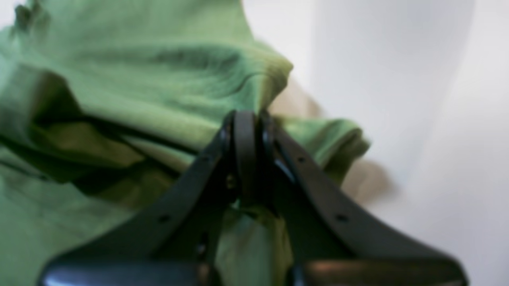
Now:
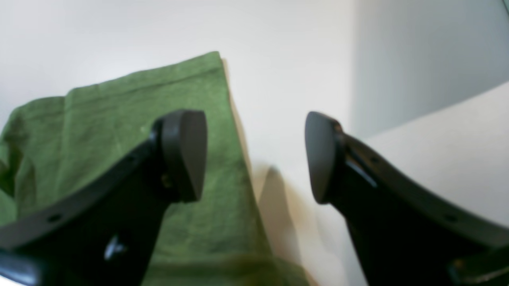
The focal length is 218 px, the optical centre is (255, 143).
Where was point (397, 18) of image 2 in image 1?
out of view
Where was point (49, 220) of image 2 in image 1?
on the gripper
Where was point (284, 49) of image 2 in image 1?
out of view
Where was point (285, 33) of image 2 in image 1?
out of view
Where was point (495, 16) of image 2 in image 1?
out of view
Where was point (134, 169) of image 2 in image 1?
on the gripper
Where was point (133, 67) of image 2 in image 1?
out of view
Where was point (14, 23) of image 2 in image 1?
out of view
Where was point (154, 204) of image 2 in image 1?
on the gripper
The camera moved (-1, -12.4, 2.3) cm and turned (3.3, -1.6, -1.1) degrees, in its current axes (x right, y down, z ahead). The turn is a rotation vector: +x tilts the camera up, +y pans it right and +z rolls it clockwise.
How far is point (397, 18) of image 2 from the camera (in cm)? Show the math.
In image 1: out of view, so can't triangulate
Depth ≈ 17.2 cm
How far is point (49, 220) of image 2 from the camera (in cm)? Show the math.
In image 1: it moves with the camera, so can't triangulate
Depth ≈ 5.1 cm
